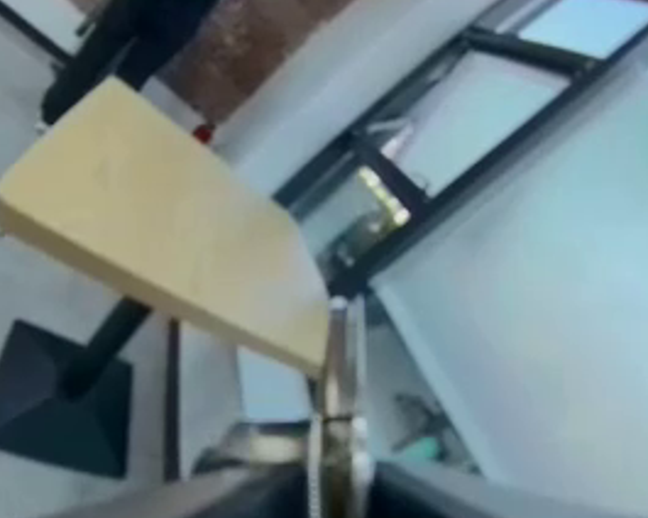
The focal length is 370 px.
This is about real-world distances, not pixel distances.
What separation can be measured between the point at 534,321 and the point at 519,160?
1.836 ft

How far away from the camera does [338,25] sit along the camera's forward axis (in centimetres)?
234.4

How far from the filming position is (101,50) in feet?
4.845

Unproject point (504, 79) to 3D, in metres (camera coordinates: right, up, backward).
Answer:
(0.860, 0.871, -1.572)

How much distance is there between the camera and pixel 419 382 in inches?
41.77

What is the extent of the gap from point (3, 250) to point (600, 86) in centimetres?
206.8

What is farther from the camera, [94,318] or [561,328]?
[94,318]

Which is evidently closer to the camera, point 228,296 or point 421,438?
point 228,296

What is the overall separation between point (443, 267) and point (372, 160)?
706mm

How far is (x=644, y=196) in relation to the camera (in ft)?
2.832

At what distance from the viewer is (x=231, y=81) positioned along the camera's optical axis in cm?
265.9

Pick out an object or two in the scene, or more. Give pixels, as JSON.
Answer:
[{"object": "plate", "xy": [336, 387]}]

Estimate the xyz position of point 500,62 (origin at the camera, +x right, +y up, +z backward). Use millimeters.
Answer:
(883, 1006, -1645)

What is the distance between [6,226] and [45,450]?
2.440 ft

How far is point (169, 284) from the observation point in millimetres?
418

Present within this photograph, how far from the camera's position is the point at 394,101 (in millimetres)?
1861

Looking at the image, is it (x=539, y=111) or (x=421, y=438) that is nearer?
(x=421, y=438)

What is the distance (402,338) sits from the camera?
3.843 ft
